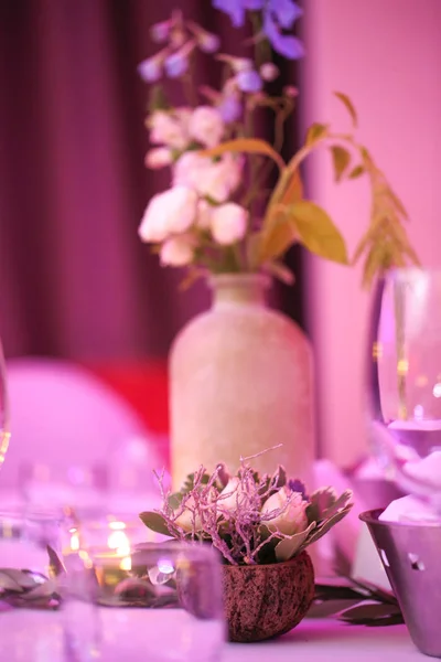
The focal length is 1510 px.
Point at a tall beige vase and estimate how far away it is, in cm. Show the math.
Location: (240, 384)
Endpoints: (236, 468), (238, 274)
Apparent size = √((238 - 236)² + (468 - 274)²) = 194 px
Physical size ≈ 20.6 cm
Depth = focal length · physical size / apparent size = 1510 · 20.6 / 194 = 160.3 cm
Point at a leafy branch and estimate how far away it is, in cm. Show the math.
Location: (313, 217)
Endpoints: (216, 147), (417, 257)
Apparent size = √((417 - 216)² + (257 - 147)²) = 229 px
Physical size ≈ 22.8 cm
Depth = focal length · physical size / apparent size = 1510 · 22.8 / 229 = 150.3 cm
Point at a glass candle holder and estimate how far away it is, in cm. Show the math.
Location: (150, 595)
Endpoints: (72, 533), (221, 650)
Apparent size = √((221 - 72)² + (650 - 533)²) = 189 px
Physical size ≈ 12.1 cm
Depth = focal length · physical size / apparent size = 1510 · 12.1 / 189 = 96.7 cm
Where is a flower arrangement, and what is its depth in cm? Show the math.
Location: (248, 513)
Endpoints: (142, 513), (343, 515)
Apparent size = √((343 - 142)² + (515 - 513)²) = 201 px
Physical size ≈ 15.3 cm
Depth = focal length · physical size / apparent size = 1510 · 15.3 / 201 = 114.9 cm
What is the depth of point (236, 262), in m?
1.703
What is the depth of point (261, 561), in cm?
115.3
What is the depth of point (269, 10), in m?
1.691
